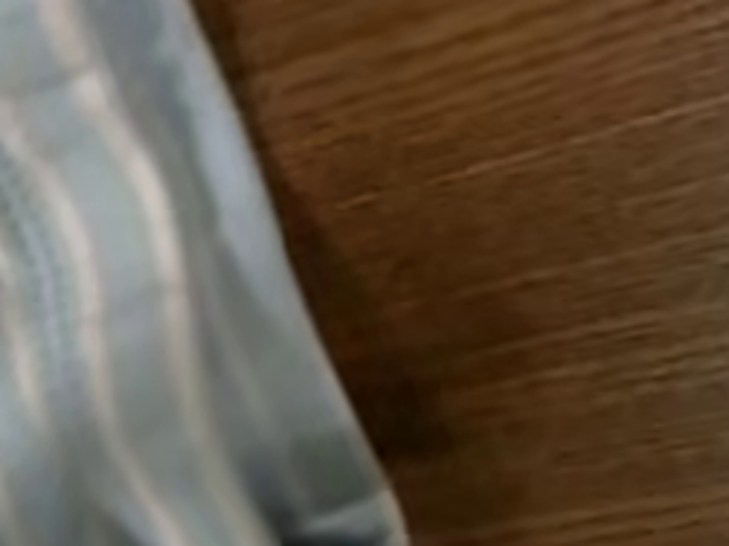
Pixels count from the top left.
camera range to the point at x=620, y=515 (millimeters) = 130
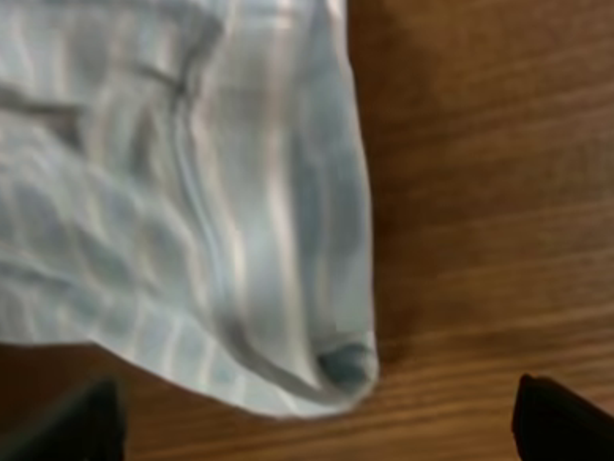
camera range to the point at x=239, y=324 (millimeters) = 144
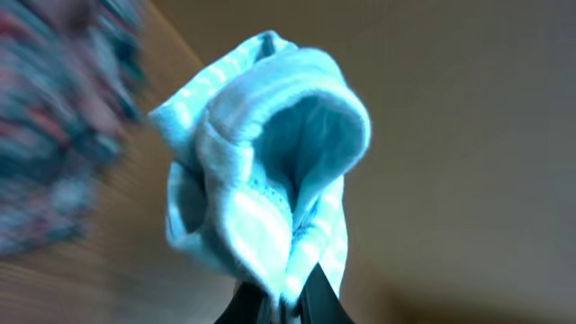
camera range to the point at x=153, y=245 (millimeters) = 249
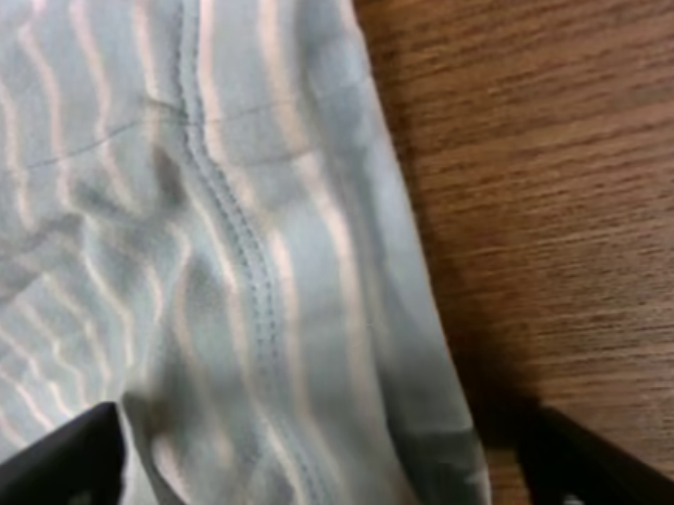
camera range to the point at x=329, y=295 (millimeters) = 85
